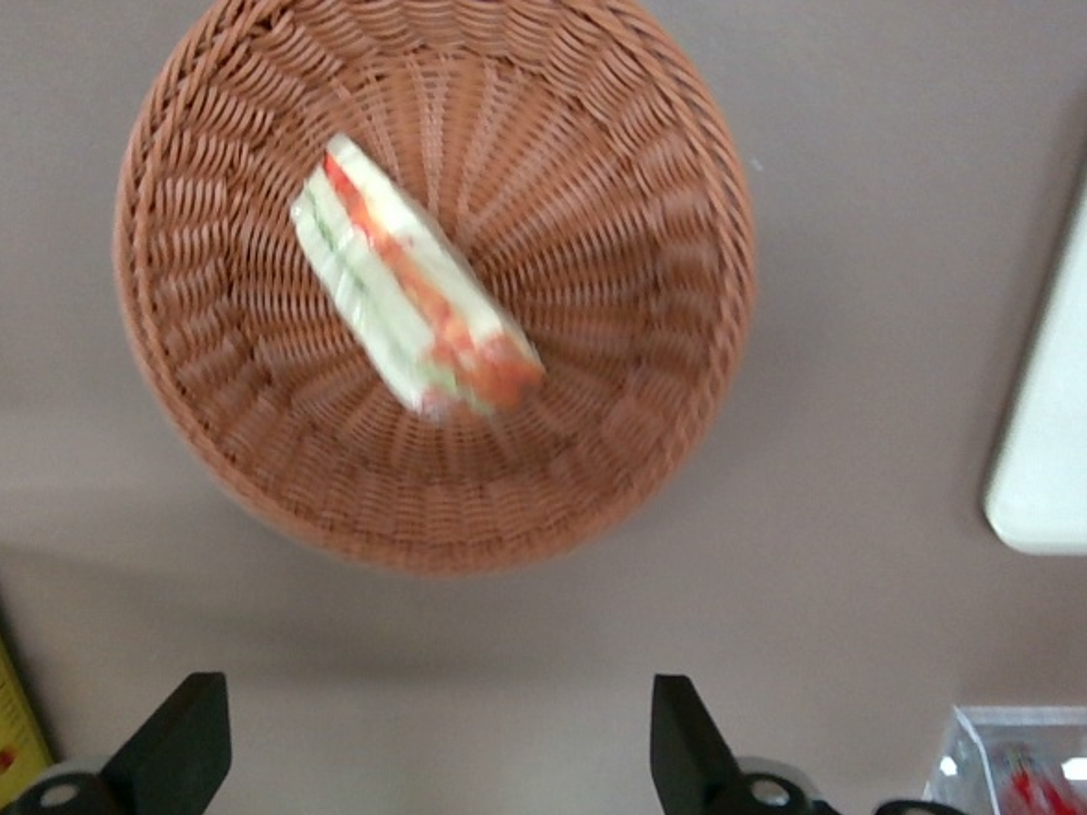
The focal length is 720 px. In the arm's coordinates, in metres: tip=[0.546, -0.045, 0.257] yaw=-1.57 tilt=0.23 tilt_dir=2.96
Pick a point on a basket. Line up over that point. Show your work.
Basket: at (643, 428)
Going straight down, the gripper lands at: (493, 373)
Offset right in the image ≈ 0.079 m
Offset up in the image ≈ -0.018 m
Image right, in the arm's axes = (cos(yaw), sin(yaw)) = (cos(-1.57), sin(-1.57)) = (0.001, -1.000)
Image up, in the arm's axes = (-sin(yaw), cos(yaw)) = (1.000, 0.001)
Move = offset right × image right + offset up × image up = 0.079 × (0.001, -1.000) + (-0.018) × (1.000, 0.001) = (-0.018, -0.079) m
Target = tip + move = (0.546, -0.045) + (-0.018, -0.079) = (0.528, -0.124) m
Length of the move = √((-0.018)² + (-0.079)²) = 0.081 m
Lined up before the move (within 0.02 m)? 0.081 ≥ 0.02, so no
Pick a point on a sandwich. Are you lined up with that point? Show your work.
Sandwich: at (412, 278)
Going straight down, the gripper lands at: (493, 373)
Offset right in the image ≈ -0.026 m
Offset up in the image ≈ 0.068 m
Image right, in the arm's axes = (cos(yaw), sin(yaw)) = (cos(-1.57), sin(-1.57)) = (0.001, -1.000)
Image up, in the arm's axes = (-sin(yaw), cos(yaw)) = (1.000, 0.001)
Move = offset right × image right + offset up × image up = -0.026 × (0.001, -1.000) + 0.068 × (1.000, 0.001) = (0.068, 0.026) m
Target = tip + move = (0.546, -0.045) + (0.068, 0.026) = (0.614, -0.019) m
Length of the move = √(0.068² + 0.026²) = 0.073 m
Lined up (within 0.02 m)? 0.073 ≥ 0.02, so no
